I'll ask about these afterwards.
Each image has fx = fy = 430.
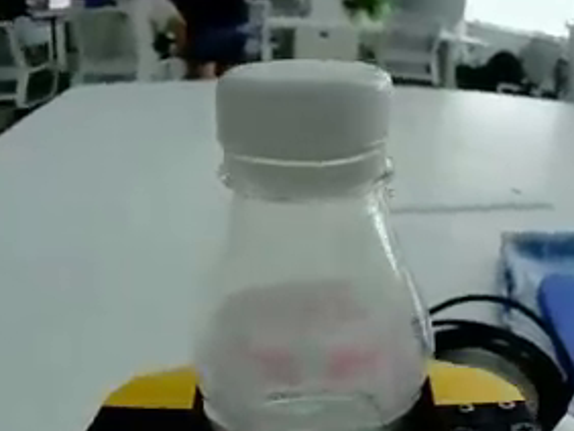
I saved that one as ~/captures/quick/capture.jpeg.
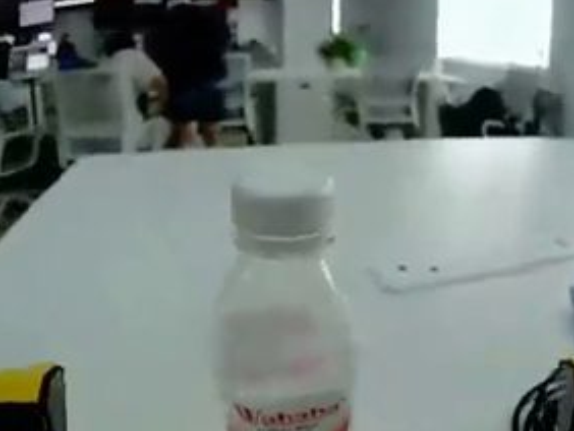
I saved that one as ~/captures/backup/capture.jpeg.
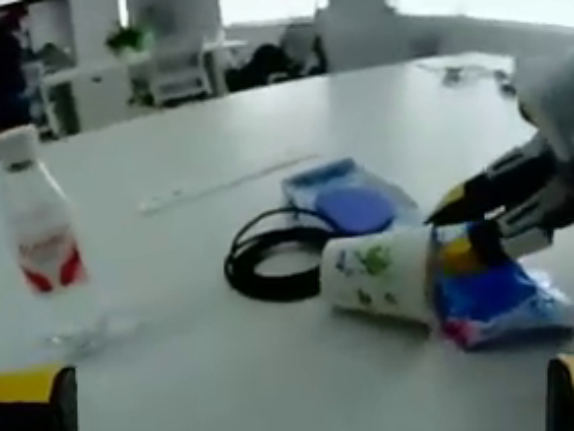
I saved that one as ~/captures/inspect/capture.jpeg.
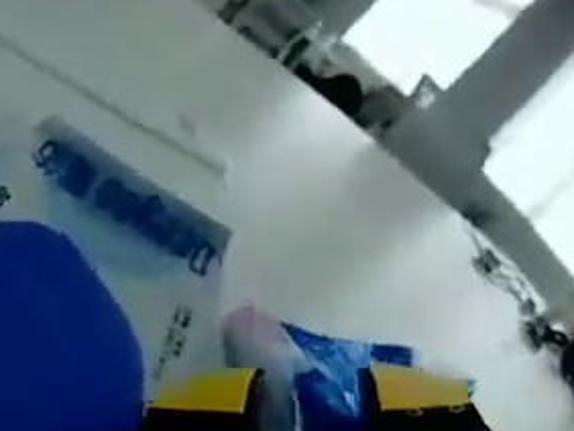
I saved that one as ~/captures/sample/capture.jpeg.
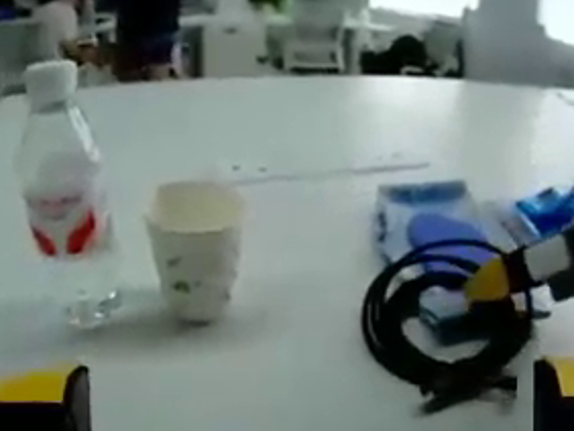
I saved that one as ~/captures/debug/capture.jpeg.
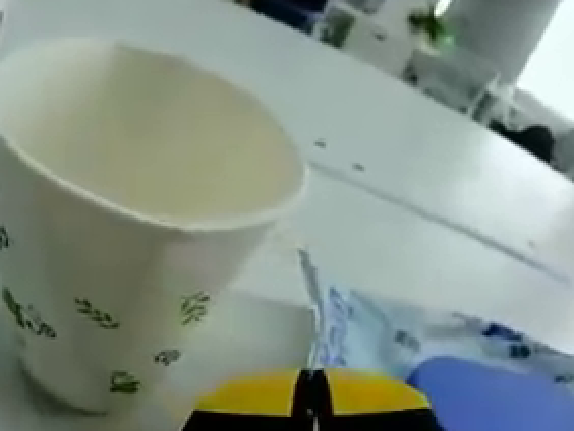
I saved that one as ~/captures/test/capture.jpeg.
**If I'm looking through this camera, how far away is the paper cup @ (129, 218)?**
It's roughly 5.7 centimetres from the lens.

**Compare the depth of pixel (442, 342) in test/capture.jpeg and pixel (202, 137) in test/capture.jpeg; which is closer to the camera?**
That would be pixel (202, 137) in test/capture.jpeg.

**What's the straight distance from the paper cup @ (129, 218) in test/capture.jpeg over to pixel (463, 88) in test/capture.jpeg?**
roughly 334.5 centimetres

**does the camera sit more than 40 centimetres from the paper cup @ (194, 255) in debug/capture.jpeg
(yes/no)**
no

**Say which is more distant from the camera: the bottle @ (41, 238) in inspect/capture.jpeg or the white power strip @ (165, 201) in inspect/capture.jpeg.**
The white power strip is more distant.

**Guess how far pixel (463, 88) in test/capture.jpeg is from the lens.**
Depth: 296.8 centimetres.

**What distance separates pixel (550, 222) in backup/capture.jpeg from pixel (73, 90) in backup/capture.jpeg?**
About 257.5 centimetres apart.

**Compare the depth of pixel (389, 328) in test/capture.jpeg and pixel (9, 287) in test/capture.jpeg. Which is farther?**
Pixel (389, 328) in test/capture.jpeg, I'd say.

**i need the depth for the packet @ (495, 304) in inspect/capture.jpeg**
Somewhere near 29.6 centimetres.

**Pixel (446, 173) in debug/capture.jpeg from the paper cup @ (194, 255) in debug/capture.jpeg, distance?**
40.7 centimetres or so.

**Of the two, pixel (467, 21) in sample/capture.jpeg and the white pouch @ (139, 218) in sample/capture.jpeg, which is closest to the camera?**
The white pouch @ (139, 218) in sample/capture.jpeg.

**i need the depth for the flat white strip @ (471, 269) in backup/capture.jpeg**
The camera is 42.2 centimetres from the flat white strip @ (471, 269) in backup/capture.jpeg.

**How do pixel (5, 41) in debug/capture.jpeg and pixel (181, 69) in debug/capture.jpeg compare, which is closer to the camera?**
I'd say pixel (5, 41) in debug/capture.jpeg.

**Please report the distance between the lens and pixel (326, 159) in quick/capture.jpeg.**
It's about 7.1 centimetres away.

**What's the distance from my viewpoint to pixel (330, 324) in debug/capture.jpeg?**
Close to 29.9 centimetres.

